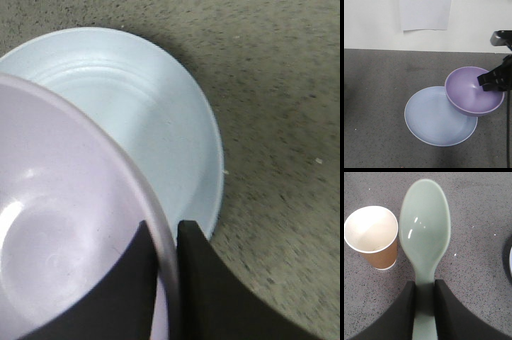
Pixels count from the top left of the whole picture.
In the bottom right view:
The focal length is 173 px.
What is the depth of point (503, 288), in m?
0.38
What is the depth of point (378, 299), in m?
0.35
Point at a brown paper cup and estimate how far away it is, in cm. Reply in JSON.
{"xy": [373, 236], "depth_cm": 34.9}
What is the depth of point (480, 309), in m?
0.35
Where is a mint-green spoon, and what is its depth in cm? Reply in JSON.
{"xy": [425, 228], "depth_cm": 14.2}
